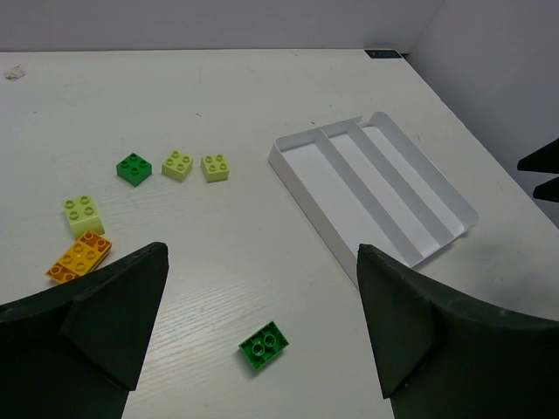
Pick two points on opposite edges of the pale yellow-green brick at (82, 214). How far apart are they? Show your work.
Physical size ≈ 4.2 cm
Opposite edges: (77, 198), (87, 231)
Size in pixels = √((87 - 77)² + (231 - 198)²) = 34 px
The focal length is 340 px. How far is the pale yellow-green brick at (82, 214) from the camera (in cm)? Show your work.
Distance = focal length · physical size / size in pixels = 340 · 4.2 / 34 = 42.0 cm
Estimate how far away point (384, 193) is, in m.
0.575
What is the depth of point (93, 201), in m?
0.405
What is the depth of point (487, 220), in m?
0.615
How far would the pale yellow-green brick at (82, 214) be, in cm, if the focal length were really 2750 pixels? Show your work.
Distance = focal length · physical size / size in pixels = 2750 · 4.2 / 34 = 339.7 cm
